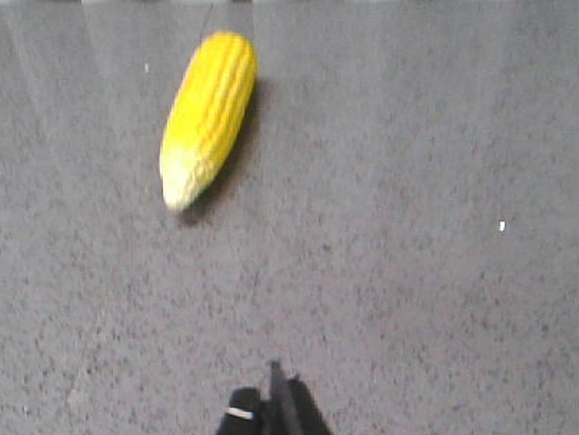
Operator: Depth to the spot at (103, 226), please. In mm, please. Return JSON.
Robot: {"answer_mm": 436}
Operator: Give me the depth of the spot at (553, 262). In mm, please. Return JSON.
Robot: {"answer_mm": 403}
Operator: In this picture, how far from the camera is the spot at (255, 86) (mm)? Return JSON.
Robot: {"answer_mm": 561}
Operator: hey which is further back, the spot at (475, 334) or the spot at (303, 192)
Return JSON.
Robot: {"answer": "spot at (303, 192)"}
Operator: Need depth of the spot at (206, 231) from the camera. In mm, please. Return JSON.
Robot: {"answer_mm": 430}
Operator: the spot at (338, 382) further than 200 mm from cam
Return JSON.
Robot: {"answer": true}
